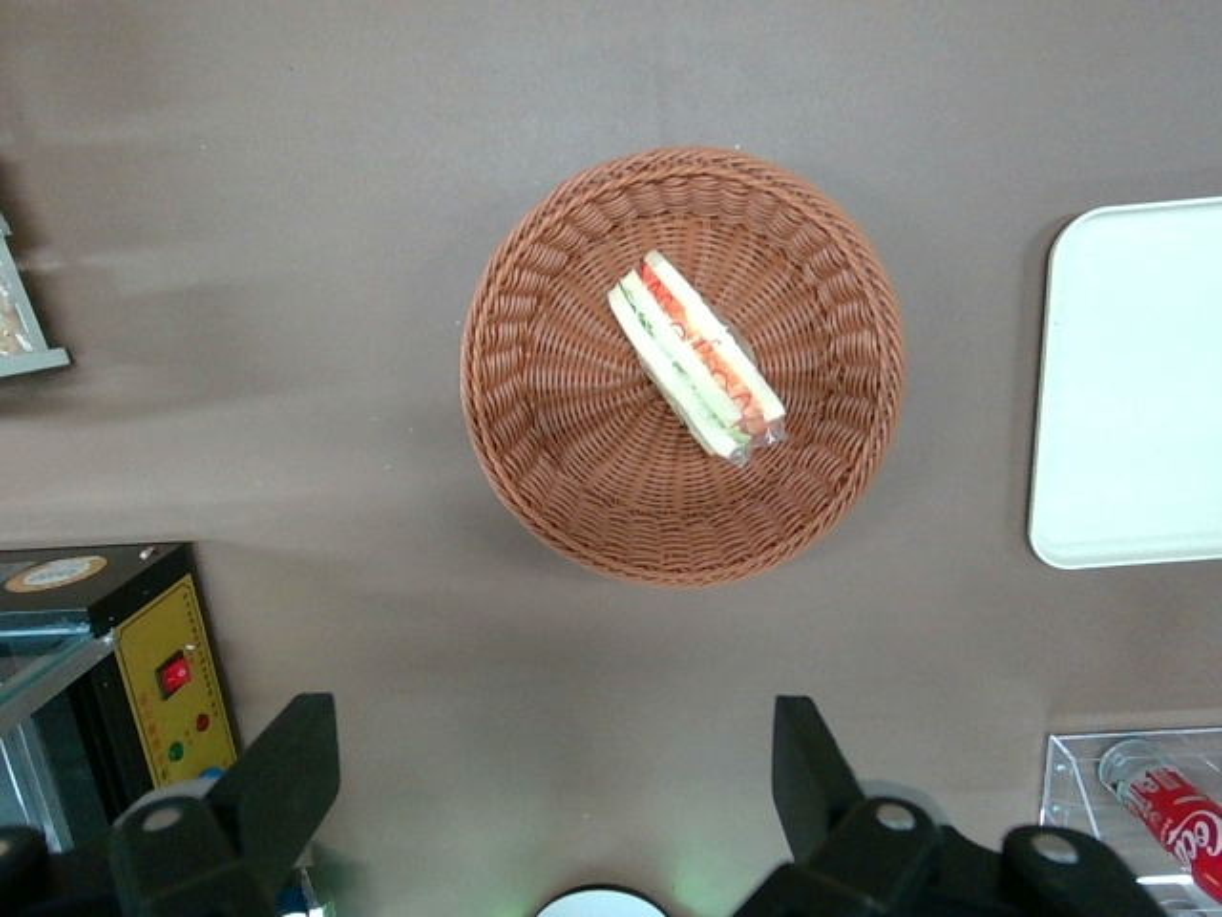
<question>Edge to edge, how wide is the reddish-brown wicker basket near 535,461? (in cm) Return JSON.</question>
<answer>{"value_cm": 29.2}</answer>
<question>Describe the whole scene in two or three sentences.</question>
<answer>A wrapped sandwich sits in a round brown wicker basket on a grey-brown surface, with a white tray to the right. A black and yellow machine with a red switch is at the lower left, and a Coca-Cola bottle lies in a clear container at the lower right. Two black gripper fingers reach in from the bottom edge.</answer>
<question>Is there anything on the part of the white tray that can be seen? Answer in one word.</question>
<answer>No</answer>
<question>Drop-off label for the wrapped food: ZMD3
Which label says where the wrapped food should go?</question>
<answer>The wrapped food should go to ZMD3.</answer>
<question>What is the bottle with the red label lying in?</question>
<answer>It is lying in a clear, see-through container.</answer>
